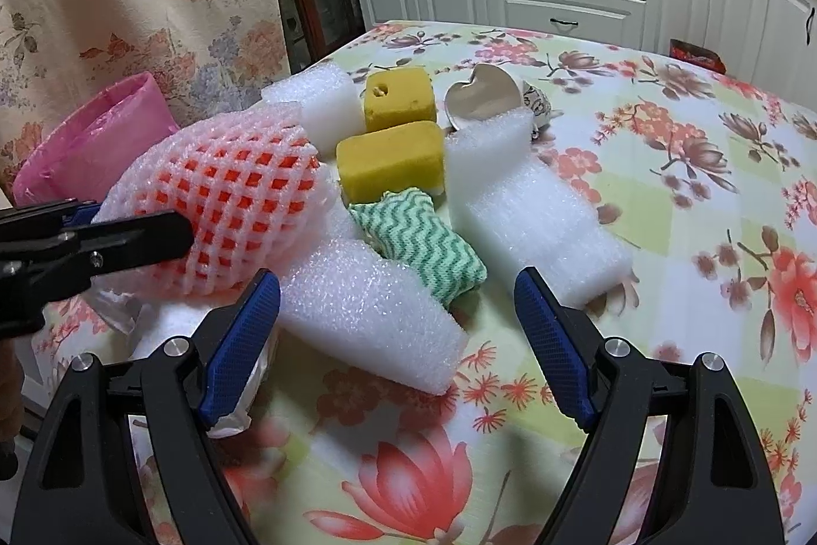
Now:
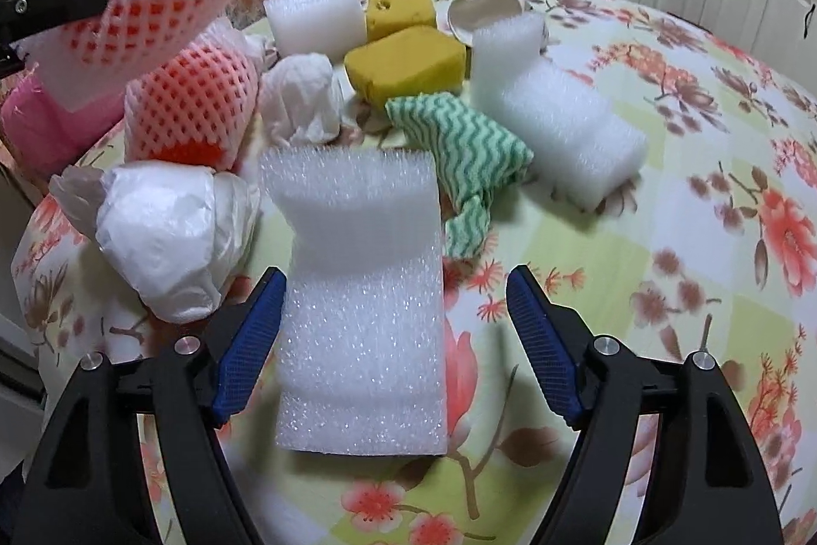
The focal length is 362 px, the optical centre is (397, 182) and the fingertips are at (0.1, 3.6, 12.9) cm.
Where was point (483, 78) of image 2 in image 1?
[457, 190]
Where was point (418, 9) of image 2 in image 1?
[416, 96]
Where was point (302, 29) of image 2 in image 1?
[299, 124]
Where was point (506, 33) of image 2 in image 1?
[483, 141]
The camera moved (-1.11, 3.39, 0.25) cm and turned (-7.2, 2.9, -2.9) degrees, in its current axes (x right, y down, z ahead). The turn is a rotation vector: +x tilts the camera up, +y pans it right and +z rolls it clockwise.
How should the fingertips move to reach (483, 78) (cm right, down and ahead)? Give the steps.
In image 1: (457, 190)
Lens distortion: too large to triangulate
Estimated depth ≈ 16.5 cm
Right of the camera ≈ 4.1 cm
Down from the camera ≈ -4.9 cm
From the fingertips = (right, down, depth) - fingertips = (4.1, -4.9, 16.5) - (0.1, 3.6, 12.9) = (4.0, -8.5, 3.6) cm
Between the fingers? no
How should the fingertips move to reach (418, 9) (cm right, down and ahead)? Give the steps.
In image 1: (416, 96)
Lens distortion: too large to triangulate
Estimated depth ≈ 25.2 cm
Right of the camera ≈ 1.6 cm
Down from the camera ≈ -13.1 cm
From the fingertips = (right, down, depth) - fingertips = (1.6, -13.1, 25.2) - (0.1, 3.6, 12.9) = (1.5, -16.7, 12.3) cm
Between the fingers? no
